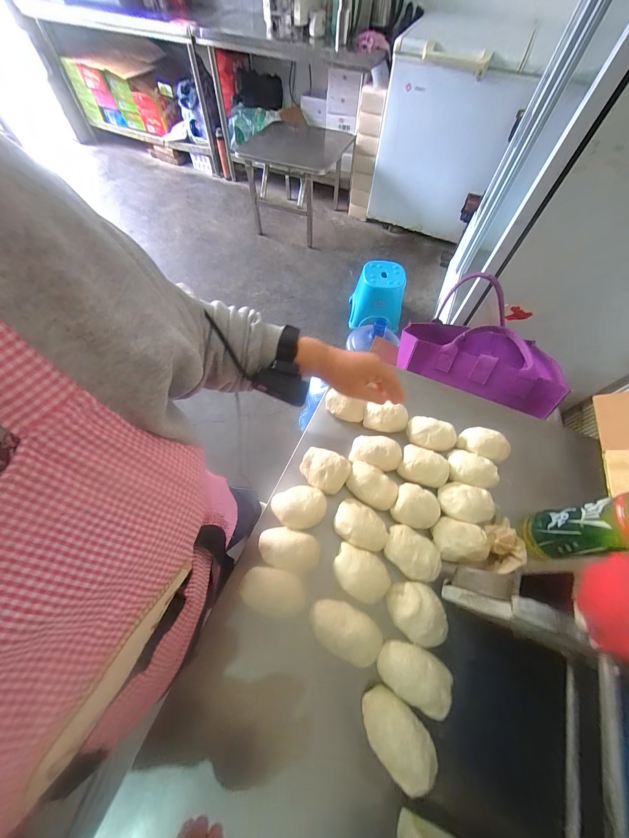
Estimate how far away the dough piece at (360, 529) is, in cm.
41.7
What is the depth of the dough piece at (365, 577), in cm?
38.1
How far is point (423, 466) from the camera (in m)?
0.438
